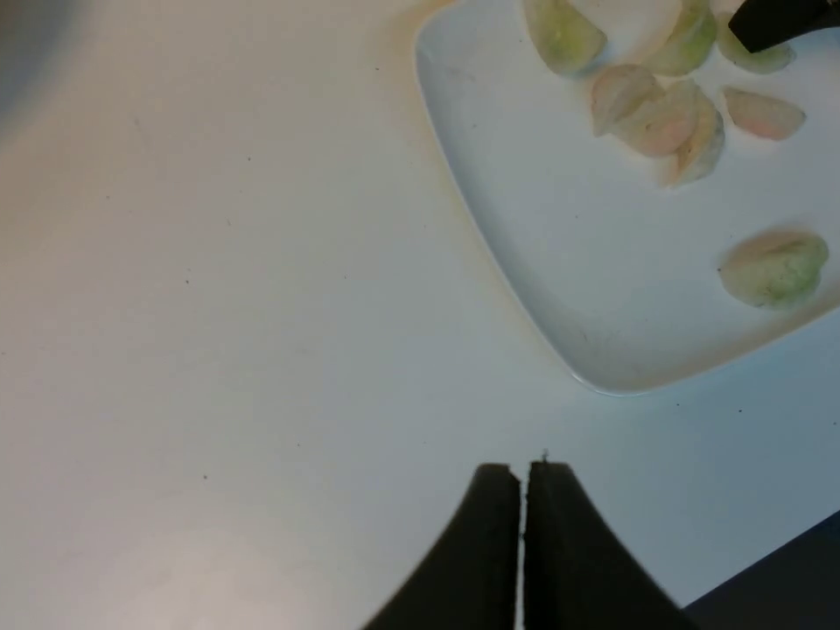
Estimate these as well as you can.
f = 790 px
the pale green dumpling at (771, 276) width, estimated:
3.4 cm.
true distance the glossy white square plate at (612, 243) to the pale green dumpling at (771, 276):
8.4 cm.
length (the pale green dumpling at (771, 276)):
5.1 cm.
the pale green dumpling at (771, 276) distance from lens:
41.1 cm.
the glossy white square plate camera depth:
42.0 cm.
